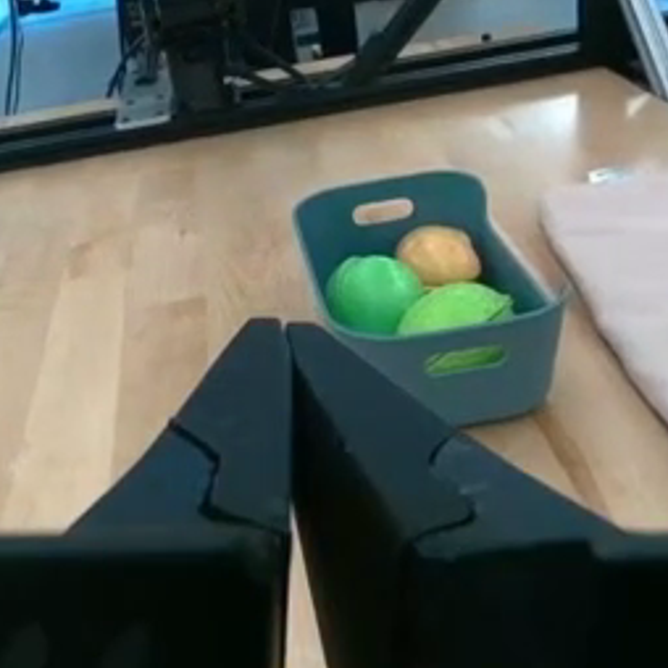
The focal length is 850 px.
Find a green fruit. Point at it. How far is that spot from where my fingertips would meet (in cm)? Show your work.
Where the fingertips would meet: at (293, 367), depth ≈ 11.0 cm
Green fruit: at (374, 287), depth ≈ 39.8 cm
Ahead = object depth − fingertip depth = 39.8 − 11.0 = 28.8 cm
Right of the fingertips ≈ 6.4 cm
Down from the fingertips ≈ 1.3 cm
Distance = √(ahead² + right² + down²) = √(28.8² + 6.4² + 1.3²) = 29.5 cm
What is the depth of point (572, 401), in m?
0.374
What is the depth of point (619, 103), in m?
0.675
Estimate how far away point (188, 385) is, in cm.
43.6
